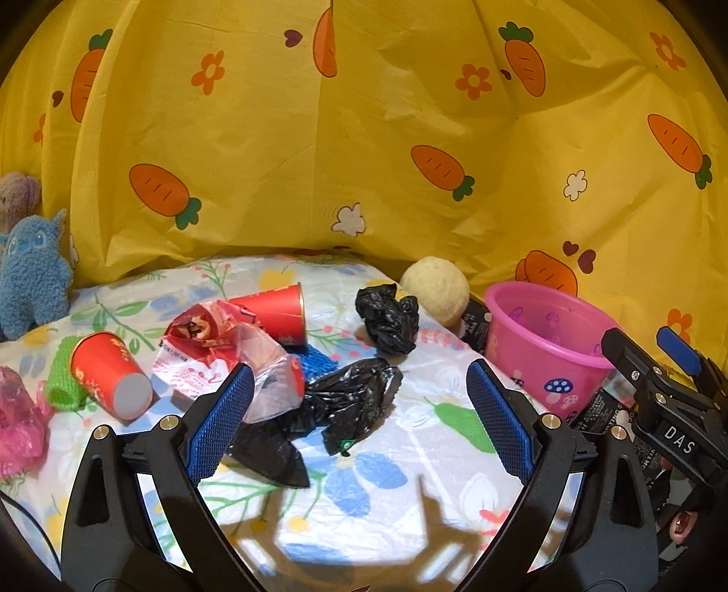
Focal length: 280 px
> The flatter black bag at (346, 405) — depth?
0.212 m
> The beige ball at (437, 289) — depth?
0.489 m
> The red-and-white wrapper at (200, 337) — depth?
0.214 m
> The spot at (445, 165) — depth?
0.536 m
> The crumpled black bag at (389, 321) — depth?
0.302 m
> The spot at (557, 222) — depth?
0.450 m
